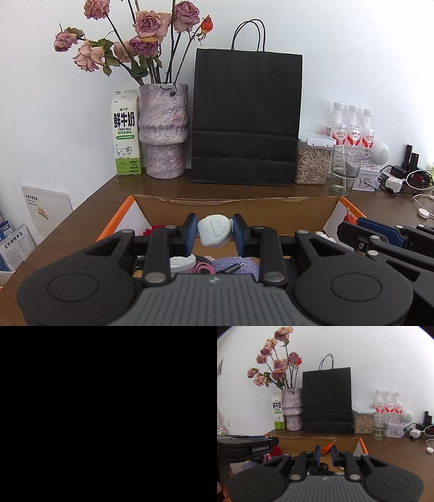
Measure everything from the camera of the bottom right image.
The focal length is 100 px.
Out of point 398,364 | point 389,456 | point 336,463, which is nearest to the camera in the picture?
point 336,463

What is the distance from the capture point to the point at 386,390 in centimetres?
48.7

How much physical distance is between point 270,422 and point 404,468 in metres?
0.876

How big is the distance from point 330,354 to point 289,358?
0.226 m

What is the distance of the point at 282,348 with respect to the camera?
0.535 meters

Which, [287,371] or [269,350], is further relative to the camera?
[287,371]

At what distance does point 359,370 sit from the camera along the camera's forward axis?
0.493 m

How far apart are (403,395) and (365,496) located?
660mm

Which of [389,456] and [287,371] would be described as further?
[287,371]

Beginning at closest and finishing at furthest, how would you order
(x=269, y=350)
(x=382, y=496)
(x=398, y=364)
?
(x=382, y=496) < (x=269, y=350) < (x=398, y=364)

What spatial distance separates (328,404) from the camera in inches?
19.01

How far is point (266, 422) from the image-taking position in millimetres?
747

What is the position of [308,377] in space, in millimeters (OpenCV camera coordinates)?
(-92, -239, 478)

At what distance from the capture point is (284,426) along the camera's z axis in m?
0.608

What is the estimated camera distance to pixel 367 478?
0.051 m

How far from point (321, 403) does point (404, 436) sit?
0.475 meters

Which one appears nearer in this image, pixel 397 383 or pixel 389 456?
pixel 389 456

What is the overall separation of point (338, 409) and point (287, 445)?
0.926 feet

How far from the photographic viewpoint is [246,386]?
2.313 feet

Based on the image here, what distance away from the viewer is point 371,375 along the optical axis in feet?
1.590

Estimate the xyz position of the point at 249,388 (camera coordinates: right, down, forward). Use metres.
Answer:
(-0.715, -0.332, 0.700)

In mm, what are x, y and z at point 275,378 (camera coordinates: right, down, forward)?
(-300, -265, 499)

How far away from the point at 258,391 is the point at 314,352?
1.827 feet
